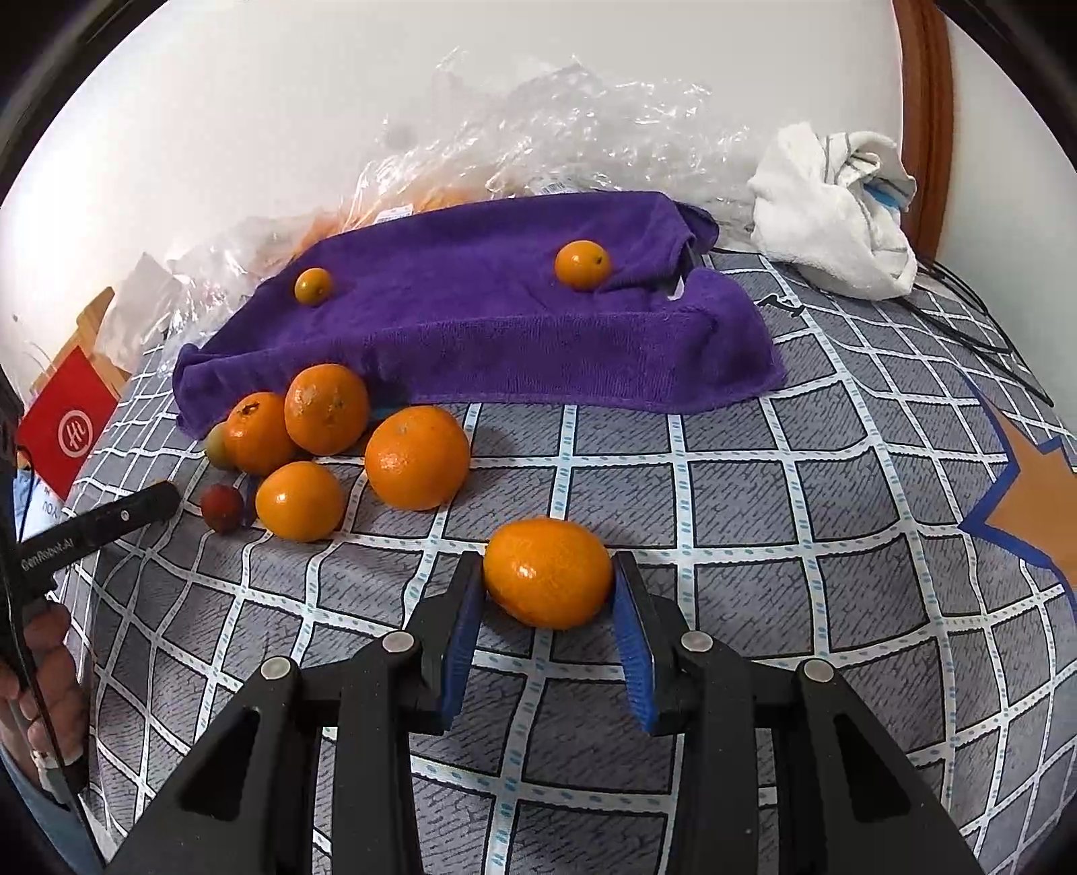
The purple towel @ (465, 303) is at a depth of 9.5 inches.
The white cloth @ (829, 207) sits 7.1 inches from the camera.
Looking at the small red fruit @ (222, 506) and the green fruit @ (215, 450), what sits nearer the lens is the small red fruit.
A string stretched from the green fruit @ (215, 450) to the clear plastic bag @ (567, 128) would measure 16.2 inches.
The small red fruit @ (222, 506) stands 0.7 inches high.
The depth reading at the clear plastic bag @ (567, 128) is 12.6 inches.
